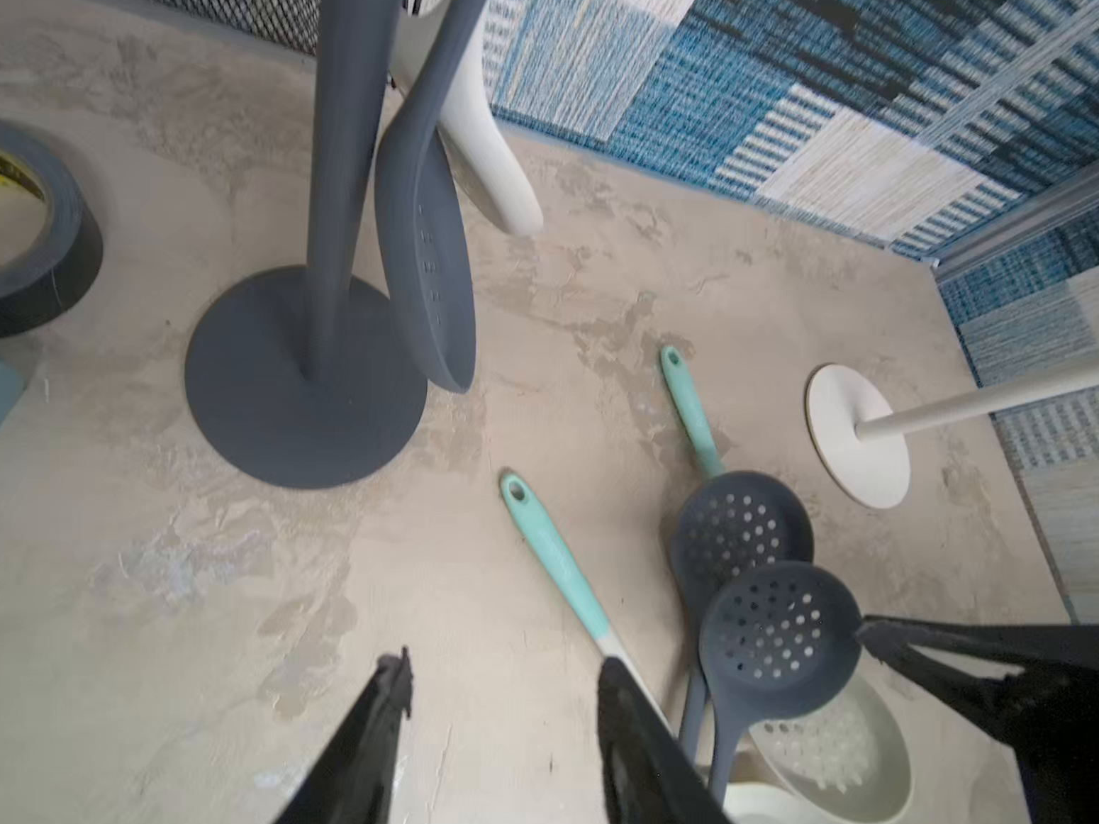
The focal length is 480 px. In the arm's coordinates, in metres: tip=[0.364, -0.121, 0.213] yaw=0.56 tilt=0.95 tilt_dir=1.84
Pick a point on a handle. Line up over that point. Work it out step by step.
Handle: at (670, 359)
Where the gripper would land: (372, 651)
Offset right in the image ~ 0.231 m
Offset up in the image ~ 0.213 m
Image right, in the arm's axes = (cos(yaw), sin(yaw)) = (cos(0.56), sin(0.56)) = (0.847, 0.531)
Image up, in the arm's axes = (-sin(yaw), cos(yaw)) = (-0.531, 0.847)
Move = offset right * image right + offset up * image up = 0.231 * (0.847, 0.531) + 0.213 * (-0.531, 0.847) = (0.083, 0.303) m
New position = tip + move = (0.364, -0.121) + (0.083, 0.303) = (0.447, 0.182) m
Length of the move = sqrt(0.083**2 + 0.303**2) = 0.314 m
Lined up already (within 0.02 m)? 0.314 >= 0.02, so no
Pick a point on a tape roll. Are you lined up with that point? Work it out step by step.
Tape roll: at (23, 286)
Where the gripper would land: (372, 651)
Offset right in the image ~ -0.185 m
Offset up in the image ~ 0.151 m
Image right, in the arm's axes = (cos(yaw), sin(yaw)) = (cos(0.56), sin(0.56)) = (0.847, 0.531)
Image up, in the arm's axes = (-sin(yaw), cos(yaw)) = (-0.531, 0.847)
Move = offset right * image right + offset up * image up = -0.185 * (0.847, 0.531) + 0.151 * (-0.531, 0.847) = (-0.237, 0.030) m
New position = tip + move = (0.364, -0.121) + (-0.237, 0.030) = (0.127, -0.091) m
Length of the move = sqrt((-0.237)**2 + 0.030**2) = 0.239 m
Lined up (within 0.02 m)? 0.239 >= 0.02, so no
